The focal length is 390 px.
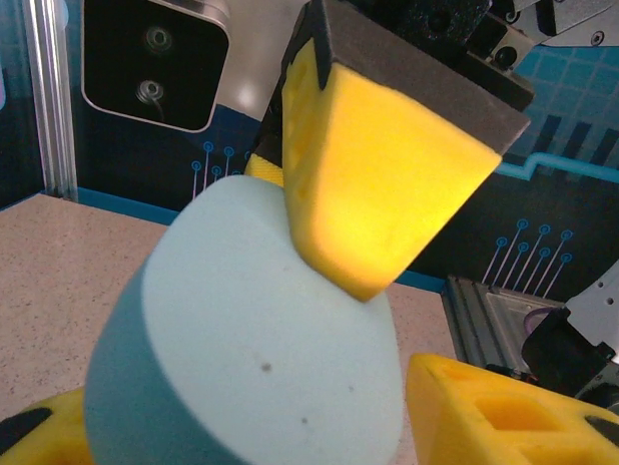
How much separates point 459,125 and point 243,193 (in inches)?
1.52

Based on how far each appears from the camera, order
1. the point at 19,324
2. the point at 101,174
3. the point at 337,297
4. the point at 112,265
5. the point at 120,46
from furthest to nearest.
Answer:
the point at 101,174, the point at 112,265, the point at 19,324, the point at 120,46, the point at 337,297

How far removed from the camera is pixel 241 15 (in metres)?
0.122

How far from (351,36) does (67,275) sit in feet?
1.772

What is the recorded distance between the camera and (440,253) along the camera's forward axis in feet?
2.198

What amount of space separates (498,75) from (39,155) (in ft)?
2.556

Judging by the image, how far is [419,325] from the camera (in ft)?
1.800

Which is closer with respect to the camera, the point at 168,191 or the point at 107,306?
the point at 107,306

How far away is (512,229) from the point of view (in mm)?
631

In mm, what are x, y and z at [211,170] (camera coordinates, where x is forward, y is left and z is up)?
(675, 169, 107)

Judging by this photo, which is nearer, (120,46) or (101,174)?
(120,46)

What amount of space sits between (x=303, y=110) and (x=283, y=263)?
34 millimetres

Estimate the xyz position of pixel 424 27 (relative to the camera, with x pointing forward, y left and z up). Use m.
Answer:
(0.103, -0.031, 0.055)

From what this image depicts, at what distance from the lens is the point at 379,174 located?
64mm

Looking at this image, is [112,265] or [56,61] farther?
[56,61]

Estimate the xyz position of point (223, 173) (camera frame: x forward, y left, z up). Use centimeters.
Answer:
(67.4, 14.8, 10.1)

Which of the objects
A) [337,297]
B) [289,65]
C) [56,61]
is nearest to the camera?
[337,297]

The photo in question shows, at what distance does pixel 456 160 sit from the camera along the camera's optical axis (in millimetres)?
65

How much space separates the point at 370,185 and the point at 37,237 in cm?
63.7

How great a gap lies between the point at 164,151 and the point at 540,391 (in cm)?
69.5

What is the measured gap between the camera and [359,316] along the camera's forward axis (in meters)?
0.060

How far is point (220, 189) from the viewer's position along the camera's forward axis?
6.1cm

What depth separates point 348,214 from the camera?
6.3cm
